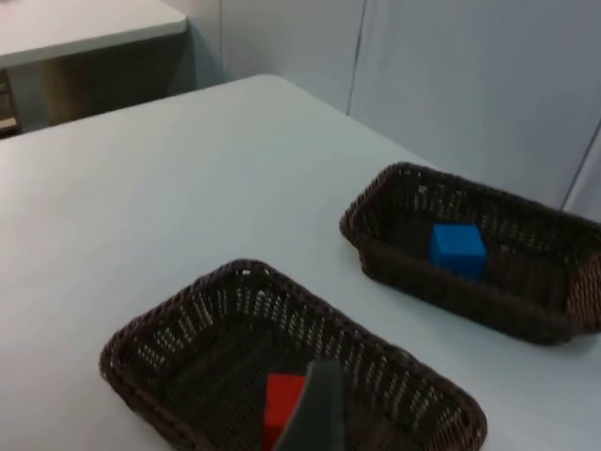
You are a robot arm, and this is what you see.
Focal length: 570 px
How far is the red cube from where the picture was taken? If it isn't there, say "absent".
About 458 millimetres from the camera.
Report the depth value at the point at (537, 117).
731 millimetres from the camera.
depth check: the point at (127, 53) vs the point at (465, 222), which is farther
The more distant is the point at (127, 53).
